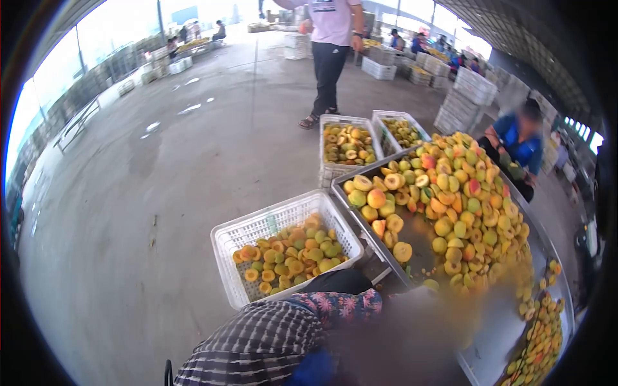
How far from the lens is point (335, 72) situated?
133.2 centimetres

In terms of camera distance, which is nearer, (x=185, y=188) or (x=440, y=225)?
(x=440, y=225)

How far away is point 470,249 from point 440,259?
4.91 inches

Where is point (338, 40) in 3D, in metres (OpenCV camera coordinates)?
(0.220, -1.086, 1.134)

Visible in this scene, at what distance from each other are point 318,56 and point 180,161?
1.353 m

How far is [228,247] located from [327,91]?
1.353 metres

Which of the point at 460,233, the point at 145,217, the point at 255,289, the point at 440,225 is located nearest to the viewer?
the point at 460,233

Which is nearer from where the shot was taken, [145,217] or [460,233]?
[460,233]

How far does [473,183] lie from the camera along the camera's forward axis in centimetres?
57.4

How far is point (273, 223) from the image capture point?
0.902m

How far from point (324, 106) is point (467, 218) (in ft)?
4.691

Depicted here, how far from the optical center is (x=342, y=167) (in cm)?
104.1

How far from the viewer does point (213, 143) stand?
1.486 meters

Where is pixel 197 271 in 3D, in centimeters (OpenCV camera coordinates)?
(-57.6, 42.6, 85.2)

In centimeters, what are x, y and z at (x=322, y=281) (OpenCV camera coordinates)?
(4.3, 27.2, 54.5)

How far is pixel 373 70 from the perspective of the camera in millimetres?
2685

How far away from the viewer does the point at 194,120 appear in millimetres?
1825

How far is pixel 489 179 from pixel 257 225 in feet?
3.374

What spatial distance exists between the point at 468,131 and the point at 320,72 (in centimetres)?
195.2

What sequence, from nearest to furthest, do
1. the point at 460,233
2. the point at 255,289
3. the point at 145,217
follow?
the point at 460,233 < the point at 255,289 < the point at 145,217

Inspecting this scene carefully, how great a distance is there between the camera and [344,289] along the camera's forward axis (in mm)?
525

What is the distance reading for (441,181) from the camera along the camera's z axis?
0.616 m
